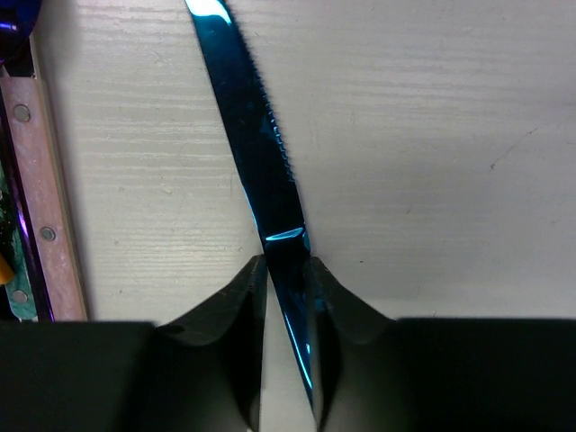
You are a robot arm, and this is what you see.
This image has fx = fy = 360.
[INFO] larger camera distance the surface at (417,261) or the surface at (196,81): the surface at (417,261)
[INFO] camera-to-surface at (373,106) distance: 13 cm
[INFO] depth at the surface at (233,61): 12 cm
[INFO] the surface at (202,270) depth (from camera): 15 cm
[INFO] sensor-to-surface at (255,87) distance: 13 cm
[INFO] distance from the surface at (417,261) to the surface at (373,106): 7 cm
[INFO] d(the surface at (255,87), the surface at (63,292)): 12 cm
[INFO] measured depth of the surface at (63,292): 15 cm
